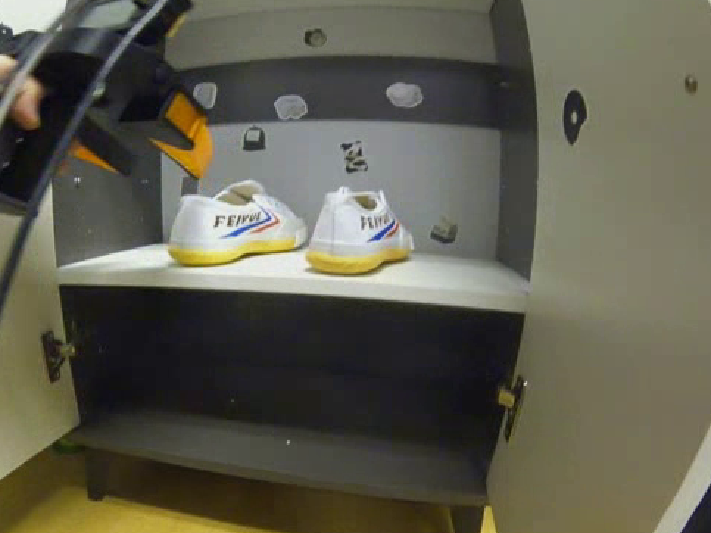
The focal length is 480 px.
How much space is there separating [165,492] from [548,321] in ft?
1.623

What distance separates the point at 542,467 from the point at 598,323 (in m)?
0.120

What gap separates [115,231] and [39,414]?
28.3 centimetres

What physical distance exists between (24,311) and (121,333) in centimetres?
19.4

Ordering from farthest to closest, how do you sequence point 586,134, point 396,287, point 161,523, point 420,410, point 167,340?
point 167,340
point 420,410
point 161,523
point 396,287
point 586,134

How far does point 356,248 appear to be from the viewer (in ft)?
1.261

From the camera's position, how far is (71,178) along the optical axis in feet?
1.503

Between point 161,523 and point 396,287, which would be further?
point 161,523

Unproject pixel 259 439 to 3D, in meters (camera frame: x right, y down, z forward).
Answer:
(-0.097, 0.202, 0.446)

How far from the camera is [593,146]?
23.8 cm

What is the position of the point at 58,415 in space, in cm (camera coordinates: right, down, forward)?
(-32.1, 17.2, 40.8)

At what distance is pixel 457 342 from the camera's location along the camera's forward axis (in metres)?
0.658

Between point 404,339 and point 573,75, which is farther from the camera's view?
point 404,339

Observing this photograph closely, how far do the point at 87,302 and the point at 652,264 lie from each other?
538 millimetres

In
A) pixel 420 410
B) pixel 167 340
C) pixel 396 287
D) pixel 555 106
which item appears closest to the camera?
pixel 555 106

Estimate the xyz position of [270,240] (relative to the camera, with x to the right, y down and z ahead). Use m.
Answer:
(-0.088, -0.032, 0.489)

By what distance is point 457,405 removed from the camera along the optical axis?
1.833 feet

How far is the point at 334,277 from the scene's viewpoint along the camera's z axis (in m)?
0.391

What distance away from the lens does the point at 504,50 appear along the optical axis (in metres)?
0.532

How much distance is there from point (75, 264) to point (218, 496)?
0.363 meters

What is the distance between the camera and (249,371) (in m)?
0.630

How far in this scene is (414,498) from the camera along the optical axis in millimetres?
376

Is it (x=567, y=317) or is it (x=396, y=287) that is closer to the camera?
(x=567, y=317)
